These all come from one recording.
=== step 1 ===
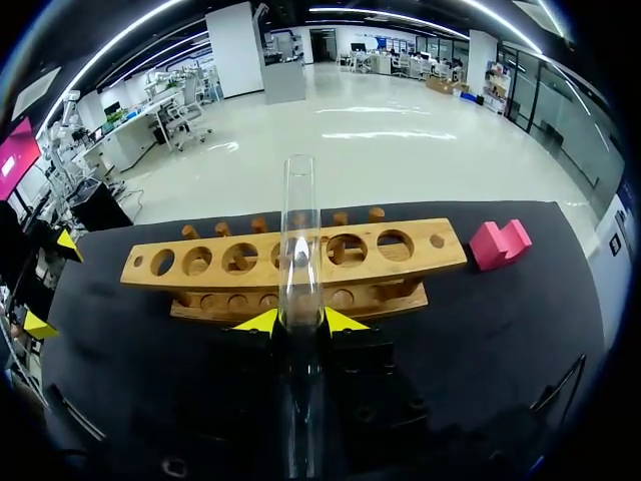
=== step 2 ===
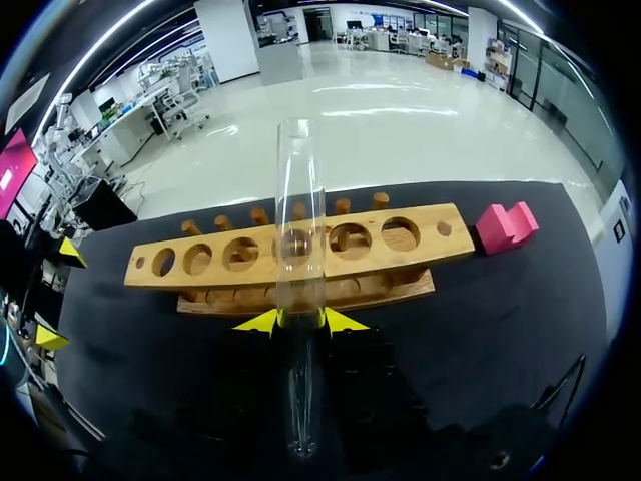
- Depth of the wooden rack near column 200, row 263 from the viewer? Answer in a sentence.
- The wooden rack near column 200, row 263 is at a depth of 0.4 feet.
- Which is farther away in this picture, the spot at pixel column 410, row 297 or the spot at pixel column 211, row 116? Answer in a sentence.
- Of the two, the spot at pixel column 410, row 297 and the spot at pixel column 211, row 116, the farther is the spot at pixel column 211, row 116.
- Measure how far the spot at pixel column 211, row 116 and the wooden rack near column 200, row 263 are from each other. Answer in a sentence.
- A straight line from the spot at pixel column 211, row 116 to the wooden rack near column 200, row 263 would be 10.4 feet long.
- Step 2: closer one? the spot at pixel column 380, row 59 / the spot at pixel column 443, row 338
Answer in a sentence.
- Of the spot at pixel column 380, row 59 and the spot at pixel column 443, row 338, nearest the camera position is the spot at pixel column 443, row 338.
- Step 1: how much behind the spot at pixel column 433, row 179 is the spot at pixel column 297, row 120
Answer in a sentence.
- Behind the spot at pixel column 433, row 179, at a greater camera distance, sits the spot at pixel column 297, row 120, by 2.9 feet.
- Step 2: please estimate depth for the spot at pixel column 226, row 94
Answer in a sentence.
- Relative to the camera, the spot at pixel column 226, row 94 sits at a depth of 9.8 feet.
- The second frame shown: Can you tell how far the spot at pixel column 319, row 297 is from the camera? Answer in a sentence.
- The distance from the camera to the spot at pixel column 319, row 297 is 0.3 feet.
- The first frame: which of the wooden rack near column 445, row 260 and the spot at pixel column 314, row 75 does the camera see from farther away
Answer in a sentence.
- As for the wooden rack near column 445, row 260 and the spot at pixel column 314, row 75, the farther away is the spot at pixel column 314, row 75.
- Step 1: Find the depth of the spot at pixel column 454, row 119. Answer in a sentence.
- From where the picture was taken, the spot at pixel column 454, row 119 is about 8.5 feet away.
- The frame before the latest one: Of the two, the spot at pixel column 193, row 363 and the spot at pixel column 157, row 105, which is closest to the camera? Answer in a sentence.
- Comparing the spot at pixel column 193, row 363 with the spot at pixel column 157, row 105, the nearer to the camera is the spot at pixel column 193, row 363.
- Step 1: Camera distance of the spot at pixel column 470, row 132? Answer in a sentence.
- The camera sees the spot at pixel column 470, row 132 at a depth of 7.4 feet.
